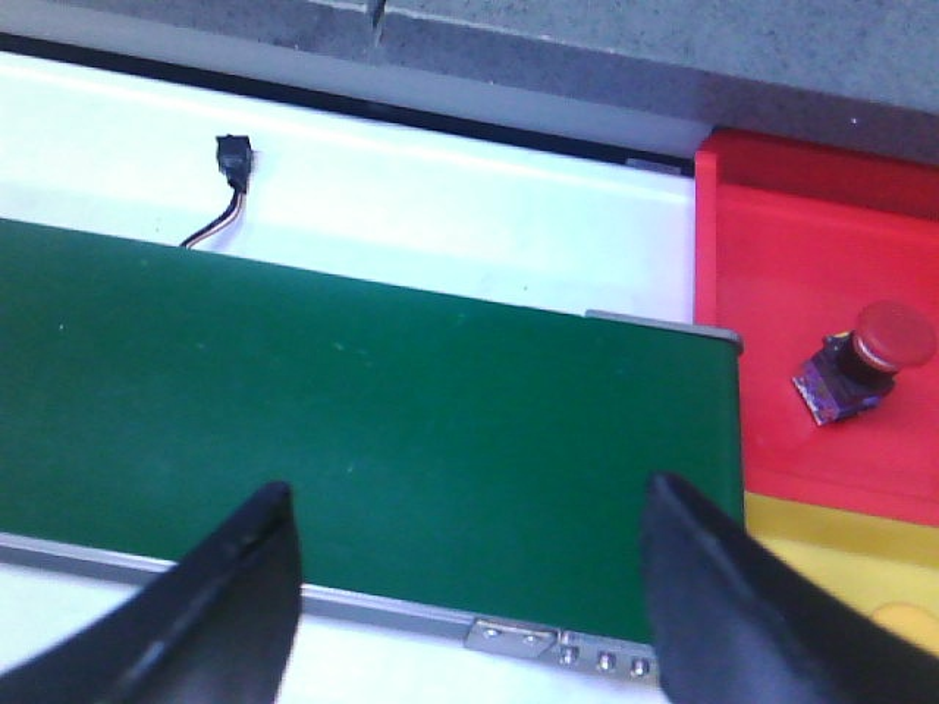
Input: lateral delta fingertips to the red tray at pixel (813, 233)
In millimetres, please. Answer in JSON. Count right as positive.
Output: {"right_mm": 225}
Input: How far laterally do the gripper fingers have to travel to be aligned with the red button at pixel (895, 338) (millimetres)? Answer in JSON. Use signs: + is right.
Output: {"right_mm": 203}
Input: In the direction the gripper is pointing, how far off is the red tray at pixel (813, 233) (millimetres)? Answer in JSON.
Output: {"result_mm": 379}
